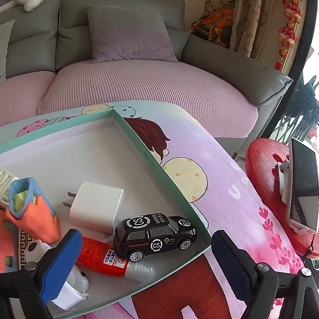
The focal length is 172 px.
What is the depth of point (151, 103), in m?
0.345
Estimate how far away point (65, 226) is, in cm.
15.7
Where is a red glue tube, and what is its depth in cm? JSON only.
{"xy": [111, 261], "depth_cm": 12.6}
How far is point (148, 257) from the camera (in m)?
0.136
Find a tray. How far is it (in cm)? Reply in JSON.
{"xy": [156, 166], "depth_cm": 18.9}
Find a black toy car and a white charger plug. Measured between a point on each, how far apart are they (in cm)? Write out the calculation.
Black toy car: pixel (156, 237), depth ≈ 13.0 cm
White charger plug: pixel (97, 207), depth ≈ 14.6 cm
Offset in the image plane ≈ 5.5 cm
Depth offset = 14.6 − 13.0 = 1.6 cm
Total distance = √(offset in the image plane² + depth offset²) = √(5.5² + 1.6²) = 5.7 cm
